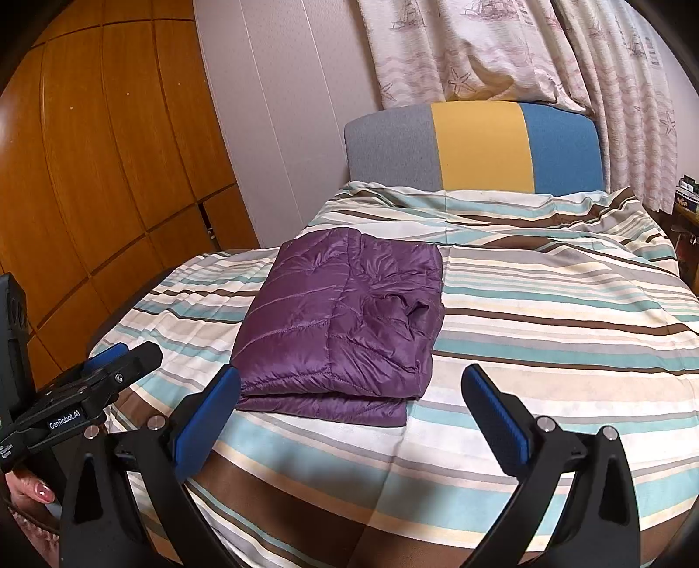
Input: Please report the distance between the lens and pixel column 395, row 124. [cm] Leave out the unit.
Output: 92.6
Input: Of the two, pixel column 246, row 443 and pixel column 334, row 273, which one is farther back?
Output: pixel column 334, row 273
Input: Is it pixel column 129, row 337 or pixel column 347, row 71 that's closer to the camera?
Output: pixel column 129, row 337
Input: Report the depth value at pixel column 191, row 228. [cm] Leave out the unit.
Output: 135.9
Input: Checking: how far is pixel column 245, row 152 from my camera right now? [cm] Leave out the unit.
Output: 151.7
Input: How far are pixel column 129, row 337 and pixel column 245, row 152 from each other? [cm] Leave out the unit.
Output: 144.5
